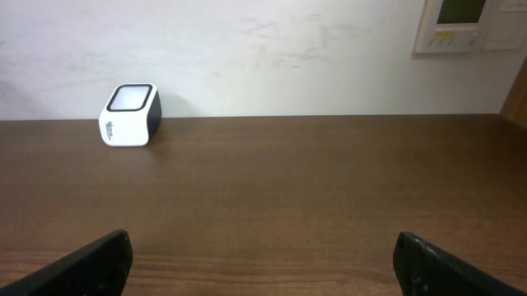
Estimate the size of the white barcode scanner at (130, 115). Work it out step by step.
Physical size: about 11.5 cm
Opposite edges: (100, 115), (160, 115)
Apparent size = 160 - 100 = 60 px
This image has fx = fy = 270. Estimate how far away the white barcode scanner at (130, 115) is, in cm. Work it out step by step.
Depth = focal length * physical size / apparent size = 270 * 11.5 / 60 = 51.8 cm
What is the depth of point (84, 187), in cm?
40.3
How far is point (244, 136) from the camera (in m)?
0.546
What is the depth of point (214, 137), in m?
0.540
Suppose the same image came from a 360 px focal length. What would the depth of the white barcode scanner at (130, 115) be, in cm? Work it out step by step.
Depth = focal length * physical size / apparent size = 360 * 11.5 / 60 = 69.0 cm
